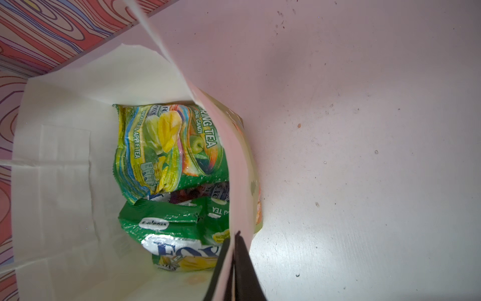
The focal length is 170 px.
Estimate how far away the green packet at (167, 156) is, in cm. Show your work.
Actual size: about 10.0 cm
Edge pixels: (155, 104), (175, 190)
Size in the image = sqrt((175 - 155)^2 + (190 - 104)^2) = 88 px
Distance from the camera = focal length * actual size / size in the image = 170 * 10.0 / 88 = 19.3 cm
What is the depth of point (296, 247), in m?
0.306
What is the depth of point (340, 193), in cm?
29.3
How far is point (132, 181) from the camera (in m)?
0.204
